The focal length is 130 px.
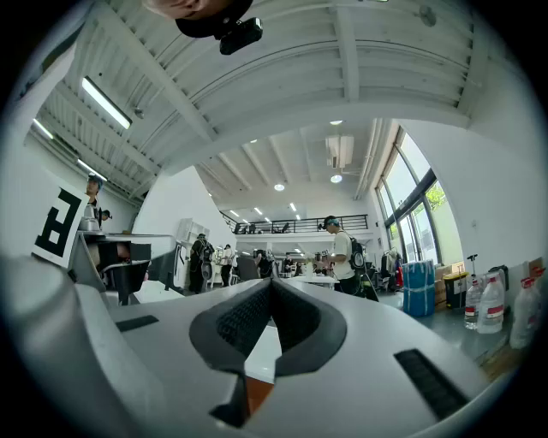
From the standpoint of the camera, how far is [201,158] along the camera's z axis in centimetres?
178.0

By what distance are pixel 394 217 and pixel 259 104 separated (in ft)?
16.333

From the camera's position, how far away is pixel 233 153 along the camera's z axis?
541.4cm

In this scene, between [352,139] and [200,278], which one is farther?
[352,139]

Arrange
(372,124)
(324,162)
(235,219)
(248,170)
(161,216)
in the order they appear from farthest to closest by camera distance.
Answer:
(235,219) > (248,170) > (324,162) > (372,124) > (161,216)

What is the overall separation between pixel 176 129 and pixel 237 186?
5.858 meters

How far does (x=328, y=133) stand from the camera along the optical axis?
3882 millimetres

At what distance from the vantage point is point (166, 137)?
5.174 ft

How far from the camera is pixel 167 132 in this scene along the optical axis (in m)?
1.492

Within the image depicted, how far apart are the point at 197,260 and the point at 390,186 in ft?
21.148

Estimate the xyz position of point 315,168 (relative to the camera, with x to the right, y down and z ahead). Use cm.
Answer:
(185.8, -226.7, 565.5)

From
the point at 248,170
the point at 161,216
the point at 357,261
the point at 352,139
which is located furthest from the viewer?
the point at 248,170

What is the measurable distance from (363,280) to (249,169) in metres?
6.397

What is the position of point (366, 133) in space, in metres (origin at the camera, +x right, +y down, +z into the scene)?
(3.169, -2.885, 3.483)

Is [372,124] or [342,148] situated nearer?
[372,124]

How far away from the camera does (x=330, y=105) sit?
102.8cm

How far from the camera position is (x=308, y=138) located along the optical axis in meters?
4.241

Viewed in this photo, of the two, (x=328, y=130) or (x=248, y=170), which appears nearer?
(x=328, y=130)

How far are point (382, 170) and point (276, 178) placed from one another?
4900mm

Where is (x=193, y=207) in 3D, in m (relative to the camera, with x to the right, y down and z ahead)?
(-2.448, -0.283, 3.477)

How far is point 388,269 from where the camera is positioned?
10.918 ft

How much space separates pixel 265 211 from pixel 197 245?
4590 mm

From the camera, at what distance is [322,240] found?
5.472 meters
